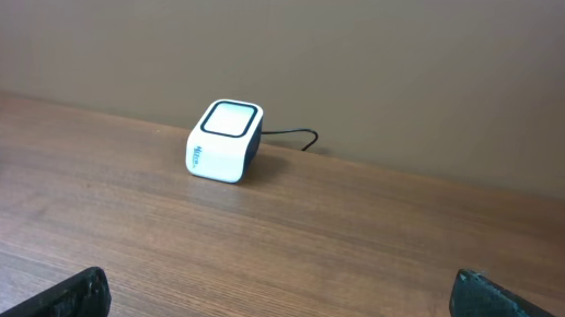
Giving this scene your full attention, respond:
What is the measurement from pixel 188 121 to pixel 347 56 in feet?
1.096

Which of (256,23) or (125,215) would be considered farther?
(256,23)

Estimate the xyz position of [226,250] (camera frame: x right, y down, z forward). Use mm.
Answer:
(-61, 101, 387)

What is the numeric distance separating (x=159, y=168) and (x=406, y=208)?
37.1cm

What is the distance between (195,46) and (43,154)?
30.9 centimetres

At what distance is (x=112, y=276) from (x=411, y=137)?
1.632ft

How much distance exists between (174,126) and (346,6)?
1.317ft

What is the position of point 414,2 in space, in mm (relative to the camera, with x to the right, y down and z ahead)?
(200, -236, 534)

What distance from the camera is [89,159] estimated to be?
54.5 cm

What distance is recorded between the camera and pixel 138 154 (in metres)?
0.576

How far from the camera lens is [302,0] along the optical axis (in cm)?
57.2

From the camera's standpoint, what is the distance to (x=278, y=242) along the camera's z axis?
410 millimetres

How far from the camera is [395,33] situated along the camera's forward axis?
1.826 feet

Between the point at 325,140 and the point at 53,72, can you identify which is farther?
the point at 53,72

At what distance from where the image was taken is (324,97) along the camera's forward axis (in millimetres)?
625

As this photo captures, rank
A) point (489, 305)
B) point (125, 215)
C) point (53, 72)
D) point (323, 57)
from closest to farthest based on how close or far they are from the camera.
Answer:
point (489, 305)
point (125, 215)
point (323, 57)
point (53, 72)

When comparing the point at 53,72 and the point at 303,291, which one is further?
the point at 53,72

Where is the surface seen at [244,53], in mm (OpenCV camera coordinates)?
(-67, -188, 629)

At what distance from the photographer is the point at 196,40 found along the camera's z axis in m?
0.641

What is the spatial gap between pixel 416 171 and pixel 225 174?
1.134 ft

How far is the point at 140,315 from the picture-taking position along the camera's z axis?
0.302 m

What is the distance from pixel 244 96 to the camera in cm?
66.2

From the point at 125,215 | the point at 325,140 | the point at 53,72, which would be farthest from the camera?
the point at 53,72
